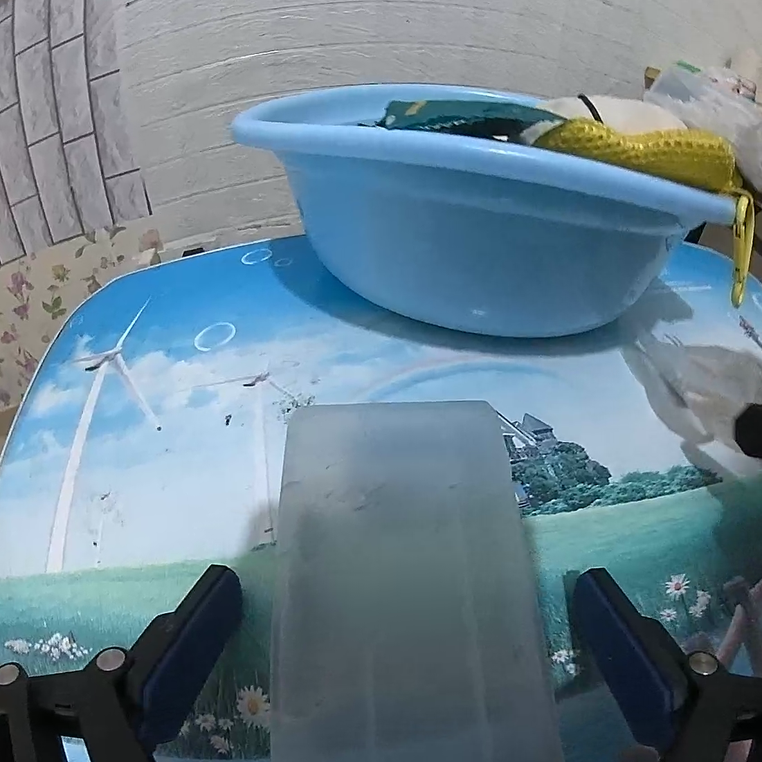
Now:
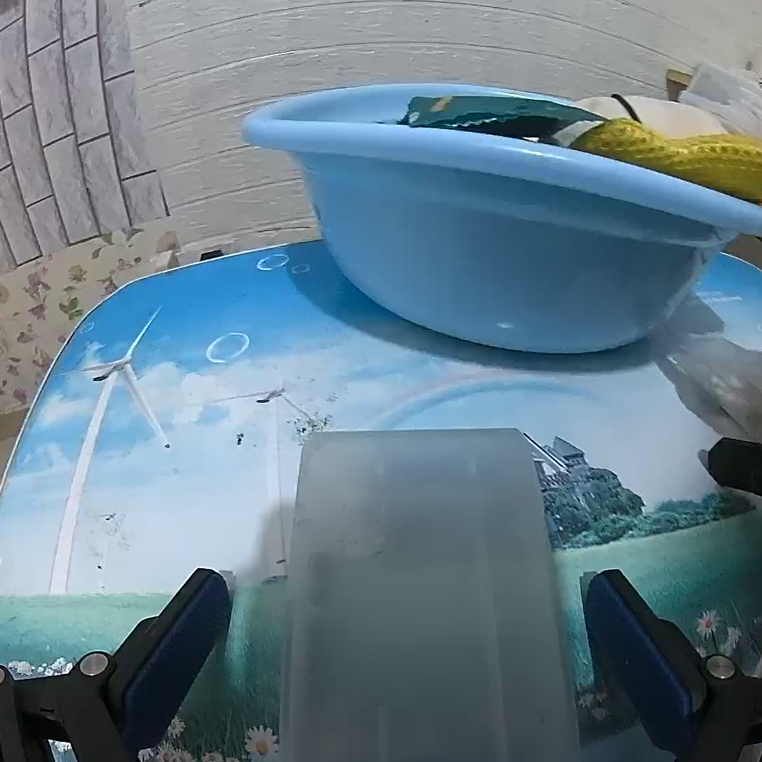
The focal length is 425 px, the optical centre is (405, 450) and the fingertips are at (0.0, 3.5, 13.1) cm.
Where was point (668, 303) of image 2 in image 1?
[633, 289]
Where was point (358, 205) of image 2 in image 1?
[339, 201]
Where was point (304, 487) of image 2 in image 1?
[290, 456]
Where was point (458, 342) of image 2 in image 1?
[434, 328]
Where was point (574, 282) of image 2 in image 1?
[541, 271]
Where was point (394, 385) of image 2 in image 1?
[374, 368]
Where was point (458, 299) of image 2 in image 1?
[432, 287]
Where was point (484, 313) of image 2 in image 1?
[457, 301]
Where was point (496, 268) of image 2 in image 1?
[468, 258]
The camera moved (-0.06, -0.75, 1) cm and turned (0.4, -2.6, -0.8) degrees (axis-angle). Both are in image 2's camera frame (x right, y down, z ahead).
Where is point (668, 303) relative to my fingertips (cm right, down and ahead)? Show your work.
Match in image 1: (633, 289)
Lens distortion: noticeable, but triangulation still works here
Corrected for the turn = (633, 289) rotated by (-0.4, 2.6, 0.8) degrees = (660, 292)
Shift in y = 292 - 303 = -11 px
Pixels from centre = 292 - 450 = -158 px
Depth = (focal length * move down - pixels from centre * move ahead) / shift = (425 * (-0.75) - (-158) * 1) / (-11) = (-318.75 - (-158)) / (-11) = -160.75 / (-11) = 14.6 cm
Right of the camera: about 11.1 cm
Down from the camera: about -6.2 cm
Offset = (right, down, depth) - fingertips = (11.1, -6.2, 14.6) - (0.0, 3.5, 13.1) = (11.1, -9.7, 1.5) cm
Between the fingers? no
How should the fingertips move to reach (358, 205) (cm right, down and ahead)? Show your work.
Match in image 1: (339, 201)
Lens distortion: too large to triangulate
Depth: about 12.7 cm
Right of the camera: about -1.6 cm
Down from the camera: about -8.3 cm
Offset = (right, down, depth) - fingertips = (-1.6, -8.3, 12.7) - (0.0, 3.5, 13.1) = (-1.6, -11.8, -0.4) cm
Between the fingers? no
